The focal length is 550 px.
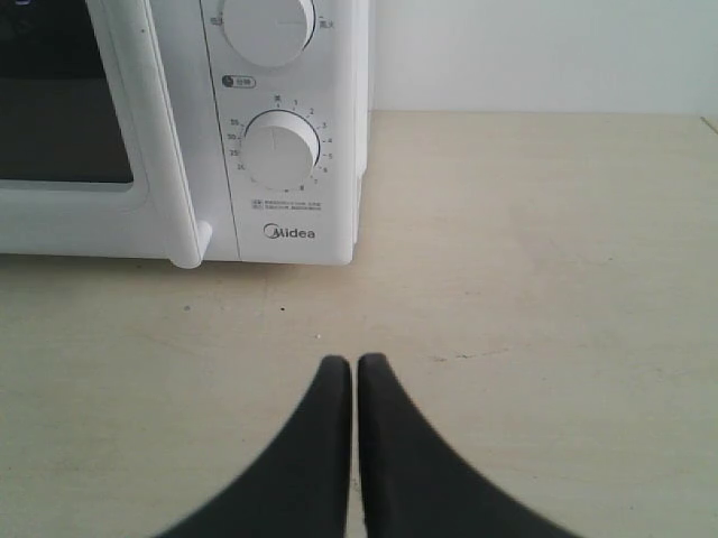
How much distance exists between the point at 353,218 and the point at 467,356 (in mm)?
122

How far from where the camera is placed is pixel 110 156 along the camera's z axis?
36.5 centimetres

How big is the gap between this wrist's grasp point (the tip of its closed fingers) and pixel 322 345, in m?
0.245

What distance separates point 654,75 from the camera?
0.630 m

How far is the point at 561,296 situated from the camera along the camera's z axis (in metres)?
0.403

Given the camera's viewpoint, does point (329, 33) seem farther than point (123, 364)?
No

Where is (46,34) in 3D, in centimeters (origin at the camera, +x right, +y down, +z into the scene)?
(-17.6, -12.0, 31.6)

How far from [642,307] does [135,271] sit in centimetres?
37.3

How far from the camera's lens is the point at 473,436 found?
0.307 meters

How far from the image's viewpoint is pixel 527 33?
2.011 feet

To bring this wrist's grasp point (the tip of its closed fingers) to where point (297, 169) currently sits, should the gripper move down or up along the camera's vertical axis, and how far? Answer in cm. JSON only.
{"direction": "up", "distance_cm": 7.8}

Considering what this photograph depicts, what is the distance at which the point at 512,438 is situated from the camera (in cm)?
30.6

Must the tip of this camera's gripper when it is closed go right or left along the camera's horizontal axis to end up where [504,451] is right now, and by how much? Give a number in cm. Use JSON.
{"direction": "right", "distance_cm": 8.0}

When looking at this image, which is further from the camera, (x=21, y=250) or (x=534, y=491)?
(x=21, y=250)

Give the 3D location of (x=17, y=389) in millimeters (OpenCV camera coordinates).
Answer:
(-202, 86, 333)

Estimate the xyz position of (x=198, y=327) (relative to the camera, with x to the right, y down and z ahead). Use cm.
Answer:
(-10.8, 5.6, 37.6)

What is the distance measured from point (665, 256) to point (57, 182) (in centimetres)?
46.0

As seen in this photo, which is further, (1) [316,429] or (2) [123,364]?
(2) [123,364]

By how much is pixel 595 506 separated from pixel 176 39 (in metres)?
0.328

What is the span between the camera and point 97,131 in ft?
1.164

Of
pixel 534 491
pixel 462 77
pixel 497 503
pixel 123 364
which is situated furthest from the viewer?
pixel 462 77

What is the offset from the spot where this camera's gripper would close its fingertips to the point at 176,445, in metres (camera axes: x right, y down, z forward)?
(-0.097, 0.077, 0.182)

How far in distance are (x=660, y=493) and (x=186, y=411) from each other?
25.5 centimetres

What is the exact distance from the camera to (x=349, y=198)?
36.9 cm

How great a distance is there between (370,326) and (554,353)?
12.0cm

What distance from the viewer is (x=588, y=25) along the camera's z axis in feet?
1.975

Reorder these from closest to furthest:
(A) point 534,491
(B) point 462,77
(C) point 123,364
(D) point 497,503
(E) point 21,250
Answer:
(D) point 497,503
(A) point 534,491
(C) point 123,364
(E) point 21,250
(B) point 462,77
